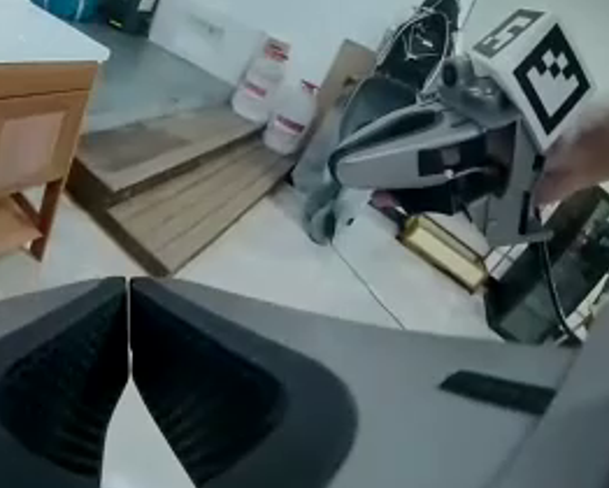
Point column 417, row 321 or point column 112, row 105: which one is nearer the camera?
point column 112, row 105
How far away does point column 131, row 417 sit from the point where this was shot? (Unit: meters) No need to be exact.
0.9
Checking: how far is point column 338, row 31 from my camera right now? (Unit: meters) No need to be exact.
2.4
